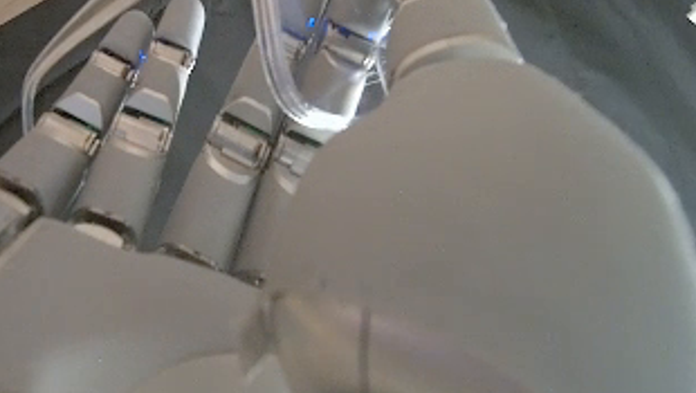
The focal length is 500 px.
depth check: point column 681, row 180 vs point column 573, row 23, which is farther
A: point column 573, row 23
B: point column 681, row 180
B
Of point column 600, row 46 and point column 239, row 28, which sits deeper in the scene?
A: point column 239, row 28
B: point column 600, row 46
B
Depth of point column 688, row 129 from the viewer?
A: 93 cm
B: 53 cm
A
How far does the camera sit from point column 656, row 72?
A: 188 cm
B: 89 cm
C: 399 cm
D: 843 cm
B
